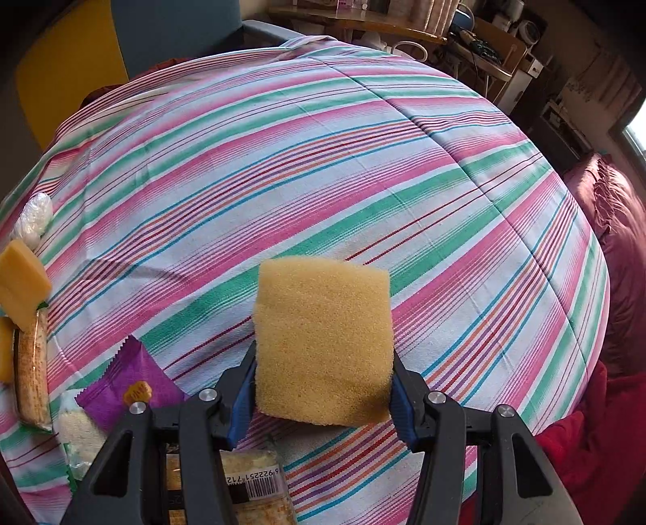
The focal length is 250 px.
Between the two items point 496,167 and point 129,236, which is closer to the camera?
point 129,236

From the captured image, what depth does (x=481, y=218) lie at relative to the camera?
0.555 ft

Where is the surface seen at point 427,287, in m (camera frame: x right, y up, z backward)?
(0.065, -0.003, -0.142)

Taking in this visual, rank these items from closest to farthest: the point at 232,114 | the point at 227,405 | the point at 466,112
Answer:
the point at 227,405
the point at 232,114
the point at 466,112

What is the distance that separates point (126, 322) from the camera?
119 millimetres

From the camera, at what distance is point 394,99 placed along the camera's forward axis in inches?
8.80

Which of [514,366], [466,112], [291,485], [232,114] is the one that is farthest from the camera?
[466,112]

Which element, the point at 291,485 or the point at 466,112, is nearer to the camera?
the point at 291,485

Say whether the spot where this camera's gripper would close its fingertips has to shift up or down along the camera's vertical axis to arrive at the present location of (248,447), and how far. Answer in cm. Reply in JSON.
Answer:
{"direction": "down", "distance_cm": 4.7}

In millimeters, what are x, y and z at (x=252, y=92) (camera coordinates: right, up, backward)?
(-75, 210, -208)

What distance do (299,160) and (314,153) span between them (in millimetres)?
14

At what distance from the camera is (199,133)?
0.588ft

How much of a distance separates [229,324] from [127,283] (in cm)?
8.2

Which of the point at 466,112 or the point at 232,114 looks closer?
the point at 232,114

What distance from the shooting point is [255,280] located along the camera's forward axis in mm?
135

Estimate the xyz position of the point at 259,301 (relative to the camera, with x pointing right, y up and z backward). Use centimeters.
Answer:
(-2.5, -0.8, -9.9)

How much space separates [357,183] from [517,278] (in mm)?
147

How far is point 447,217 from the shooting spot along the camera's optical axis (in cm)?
16.4

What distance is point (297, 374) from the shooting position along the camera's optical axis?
0.089 meters

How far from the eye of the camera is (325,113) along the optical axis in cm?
19.9

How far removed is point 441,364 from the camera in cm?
12.5

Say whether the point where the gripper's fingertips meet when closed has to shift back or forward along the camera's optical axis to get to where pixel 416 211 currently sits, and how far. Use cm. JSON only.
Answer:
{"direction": "forward", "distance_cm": 3.3}

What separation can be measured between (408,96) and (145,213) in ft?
1.036

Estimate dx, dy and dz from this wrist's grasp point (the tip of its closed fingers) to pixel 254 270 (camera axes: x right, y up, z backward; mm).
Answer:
(-39, 43, -8)

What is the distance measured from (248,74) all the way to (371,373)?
0.352m

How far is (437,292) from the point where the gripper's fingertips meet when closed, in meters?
0.078

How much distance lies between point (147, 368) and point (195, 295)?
5.7cm
